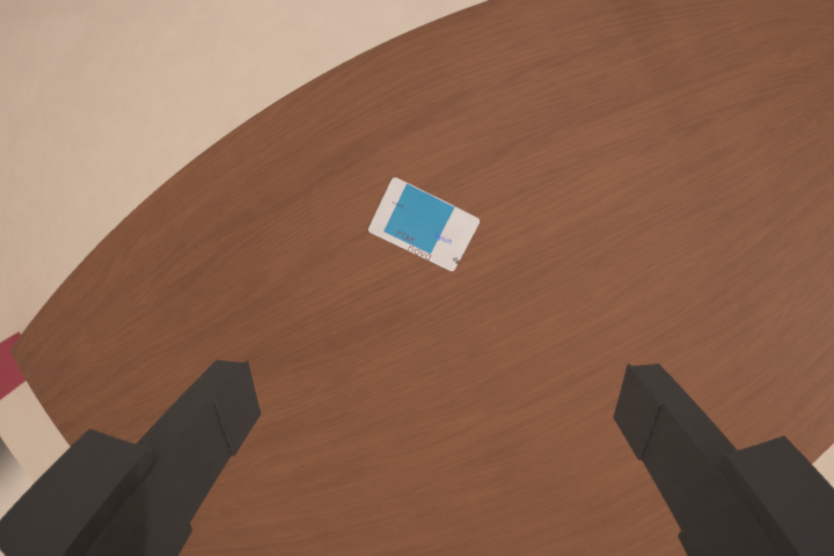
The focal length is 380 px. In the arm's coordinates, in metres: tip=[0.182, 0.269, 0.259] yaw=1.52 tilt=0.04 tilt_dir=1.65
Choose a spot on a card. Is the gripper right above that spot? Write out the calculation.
Card: at (423, 224)
Where the gripper would land: (426, 231)
Offset right in the picture ≈ -0.002 m
Offset up in the picture ≈ 0.007 m
Picture right, in the arm's axes = (cos(yaw), sin(yaw)) = (cos(1.52), sin(1.52)) = (0.051, 0.999)
Picture up, in the arm's axes = (-sin(yaw), cos(yaw)) = (-0.999, 0.051)
Move = offset right × picture right + offset up × picture up = -0.002 × (0.051, 0.999) + 0.007 × (-0.999, 0.051) = (-0.007, -0.002) m
New position = tip + move = (0.182, 0.269) + (-0.007, -0.002) = (0.175, 0.267) m
Length of the move = √((-0.007)² + (-0.002)²) = 0.007 m
Lined up (within 0.02 m)? 0.007 < 0.02, so yes
